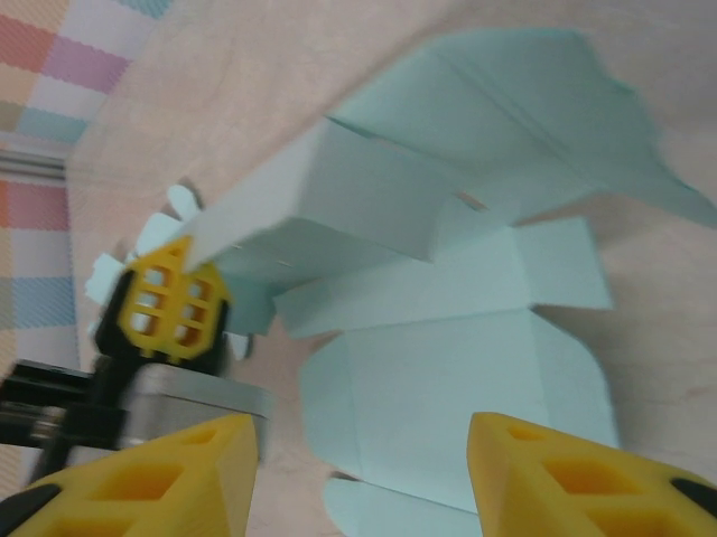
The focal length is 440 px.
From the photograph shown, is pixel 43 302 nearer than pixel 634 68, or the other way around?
pixel 634 68

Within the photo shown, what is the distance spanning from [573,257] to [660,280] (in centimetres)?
3.6

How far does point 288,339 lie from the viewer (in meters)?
0.350

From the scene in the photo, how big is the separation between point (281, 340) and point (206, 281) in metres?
0.156

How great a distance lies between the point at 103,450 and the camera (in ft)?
0.449

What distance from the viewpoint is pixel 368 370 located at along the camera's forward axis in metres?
0.292

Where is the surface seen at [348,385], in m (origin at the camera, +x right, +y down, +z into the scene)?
(-0.003, 0.080, 0.305)

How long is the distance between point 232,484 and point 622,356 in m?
0.181

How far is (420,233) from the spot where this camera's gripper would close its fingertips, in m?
0.075

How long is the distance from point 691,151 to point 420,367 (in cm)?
16.6

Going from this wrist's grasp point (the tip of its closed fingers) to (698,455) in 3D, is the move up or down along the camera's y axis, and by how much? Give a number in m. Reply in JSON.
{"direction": "down", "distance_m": 0.040}

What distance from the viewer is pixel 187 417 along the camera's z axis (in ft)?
0.415

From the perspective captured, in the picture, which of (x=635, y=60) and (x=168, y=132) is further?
(x=168, y=132)

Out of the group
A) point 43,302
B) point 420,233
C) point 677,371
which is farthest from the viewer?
point 43,302

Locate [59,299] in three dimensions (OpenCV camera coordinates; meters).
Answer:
(-0.520, 0.052, 0.773)

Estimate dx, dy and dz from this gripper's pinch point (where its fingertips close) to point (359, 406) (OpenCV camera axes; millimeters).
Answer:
(2, 58, 205)

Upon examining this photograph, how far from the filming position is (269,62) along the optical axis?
36.8cm

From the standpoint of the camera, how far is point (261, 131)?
0.375 metres

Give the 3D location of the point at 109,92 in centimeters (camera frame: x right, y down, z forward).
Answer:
(-35.9, -26.2, 64.2)

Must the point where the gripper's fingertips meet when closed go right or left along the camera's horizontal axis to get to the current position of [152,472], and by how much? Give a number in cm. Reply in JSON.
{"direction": "left", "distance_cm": 3.4}

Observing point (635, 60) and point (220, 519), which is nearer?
point (220, 519)

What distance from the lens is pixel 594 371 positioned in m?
0.201

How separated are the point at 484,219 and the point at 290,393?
0.705 ft

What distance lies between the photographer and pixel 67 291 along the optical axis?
785 millimetres

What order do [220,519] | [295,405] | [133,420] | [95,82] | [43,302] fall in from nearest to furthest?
[220,519] → [133,420] → [295,405] → [95,82] → [43,302]

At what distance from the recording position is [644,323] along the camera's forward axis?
187mm

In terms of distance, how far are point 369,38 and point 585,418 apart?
26.1 cm
